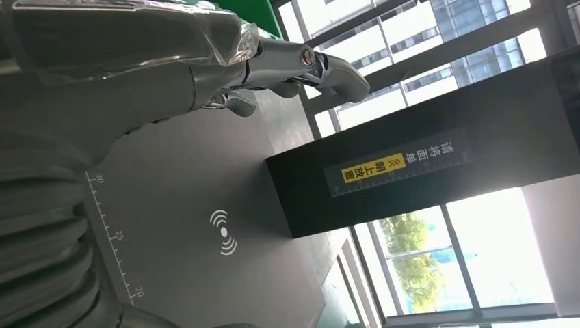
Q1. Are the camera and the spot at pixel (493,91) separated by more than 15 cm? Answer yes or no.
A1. yes

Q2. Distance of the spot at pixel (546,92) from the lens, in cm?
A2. about 34.4 cm

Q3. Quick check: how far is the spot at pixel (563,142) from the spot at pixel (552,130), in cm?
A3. about 1.8 cm

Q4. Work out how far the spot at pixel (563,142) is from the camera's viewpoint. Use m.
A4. about 0.344 m

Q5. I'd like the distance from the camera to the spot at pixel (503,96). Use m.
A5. about 0.361 m

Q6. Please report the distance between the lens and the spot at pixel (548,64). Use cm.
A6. about 34.1 cm

